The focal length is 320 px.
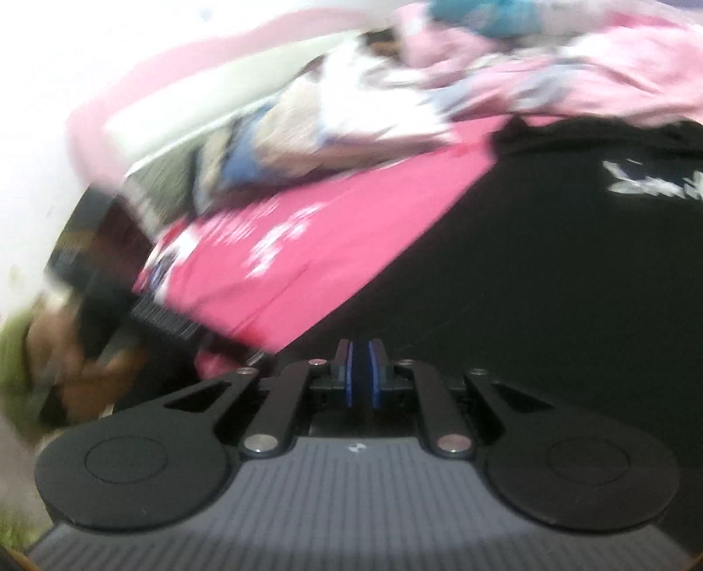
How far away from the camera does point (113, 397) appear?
0.527ft

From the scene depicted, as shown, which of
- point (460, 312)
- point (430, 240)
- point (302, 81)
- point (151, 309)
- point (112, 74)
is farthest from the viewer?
point (112, 74)

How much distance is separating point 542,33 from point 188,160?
0.96m

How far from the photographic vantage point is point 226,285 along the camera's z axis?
374mm

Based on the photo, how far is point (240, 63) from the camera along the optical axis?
1.00 meters

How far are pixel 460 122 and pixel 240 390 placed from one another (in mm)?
694

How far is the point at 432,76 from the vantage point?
0.78m

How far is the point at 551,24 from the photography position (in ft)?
1.70

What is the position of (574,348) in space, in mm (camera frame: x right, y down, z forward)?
(123, 44, 150)

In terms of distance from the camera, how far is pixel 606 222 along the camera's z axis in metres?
0.22

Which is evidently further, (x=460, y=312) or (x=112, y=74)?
(x=112, y=74)

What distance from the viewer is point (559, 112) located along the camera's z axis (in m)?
0.45

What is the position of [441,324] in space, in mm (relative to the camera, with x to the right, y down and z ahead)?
(56, 36, 208)

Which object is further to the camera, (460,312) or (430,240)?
(430,240)

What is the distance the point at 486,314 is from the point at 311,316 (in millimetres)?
140

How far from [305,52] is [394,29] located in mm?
394

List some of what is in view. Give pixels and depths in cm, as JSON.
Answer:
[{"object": "pink blanket", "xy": [317, 246], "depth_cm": 36.6}, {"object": "black T-shirt", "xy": [549, 264], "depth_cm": 21.1}]

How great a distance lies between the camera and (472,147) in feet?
1.58
